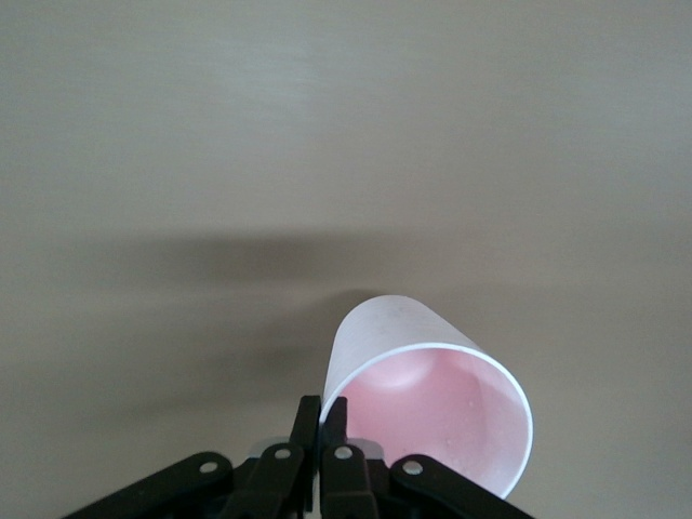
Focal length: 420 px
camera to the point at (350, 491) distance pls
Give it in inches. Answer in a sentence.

It's 3.7 inches away.

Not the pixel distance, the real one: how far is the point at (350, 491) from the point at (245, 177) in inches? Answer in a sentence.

It comes to 7.1 inches.

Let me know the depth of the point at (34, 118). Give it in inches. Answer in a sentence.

The point at (34, 118) sits about 8.2 inches away.

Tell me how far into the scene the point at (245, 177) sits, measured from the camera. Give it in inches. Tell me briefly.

Estimated at 9.2 inches.

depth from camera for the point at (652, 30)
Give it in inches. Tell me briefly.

Maybe 10.1 inches.

